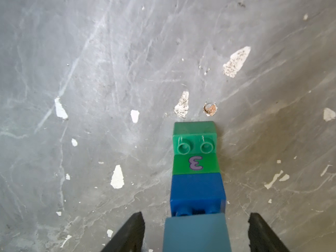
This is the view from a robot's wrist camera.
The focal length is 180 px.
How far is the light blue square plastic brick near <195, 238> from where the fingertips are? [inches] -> 0.3 inches
